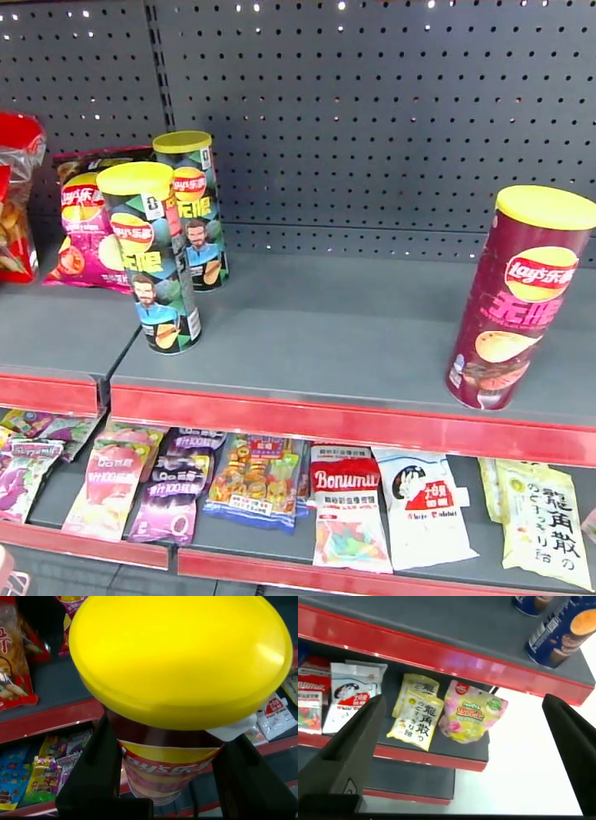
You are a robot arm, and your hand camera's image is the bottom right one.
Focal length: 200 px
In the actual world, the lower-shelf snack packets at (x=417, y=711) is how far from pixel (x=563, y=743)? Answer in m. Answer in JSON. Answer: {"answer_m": 0.598}
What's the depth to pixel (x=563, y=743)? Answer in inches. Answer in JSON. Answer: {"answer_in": 4.0}
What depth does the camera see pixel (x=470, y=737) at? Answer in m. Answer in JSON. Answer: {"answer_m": 0.679}
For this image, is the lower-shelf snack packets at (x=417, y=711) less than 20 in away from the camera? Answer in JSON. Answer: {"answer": false}
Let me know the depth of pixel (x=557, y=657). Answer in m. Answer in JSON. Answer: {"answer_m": 0.300}
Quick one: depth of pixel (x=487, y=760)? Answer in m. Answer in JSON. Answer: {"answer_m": 0.696}
